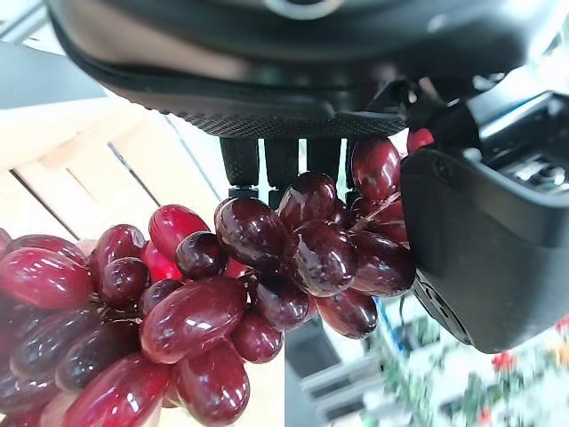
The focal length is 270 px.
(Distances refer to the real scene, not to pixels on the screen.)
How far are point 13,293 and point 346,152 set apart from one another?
128 mm

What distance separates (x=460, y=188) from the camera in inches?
2.43

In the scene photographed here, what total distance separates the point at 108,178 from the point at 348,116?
37.1 cm

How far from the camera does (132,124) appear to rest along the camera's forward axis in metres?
0.33

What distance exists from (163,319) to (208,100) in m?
0.06

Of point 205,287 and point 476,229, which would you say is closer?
point 476,229

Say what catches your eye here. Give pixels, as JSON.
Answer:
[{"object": "grapes", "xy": [266, 268]}]

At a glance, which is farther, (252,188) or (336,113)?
(252,188)

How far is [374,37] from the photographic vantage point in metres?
0.05

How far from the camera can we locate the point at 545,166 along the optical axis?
61mm

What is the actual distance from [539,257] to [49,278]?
0.489 feet

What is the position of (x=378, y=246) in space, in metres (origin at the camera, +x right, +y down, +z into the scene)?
(0.027, 0.008, 0.089)

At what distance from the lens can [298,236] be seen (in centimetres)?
8.0

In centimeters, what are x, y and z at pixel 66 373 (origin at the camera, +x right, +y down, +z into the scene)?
(-6.9, 4.5, 8.0)

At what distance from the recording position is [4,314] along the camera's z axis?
0.292ft

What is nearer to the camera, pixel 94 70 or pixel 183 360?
pixel 94 70

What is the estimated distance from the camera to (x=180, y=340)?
7.7 cm

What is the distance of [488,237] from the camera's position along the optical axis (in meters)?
0.06
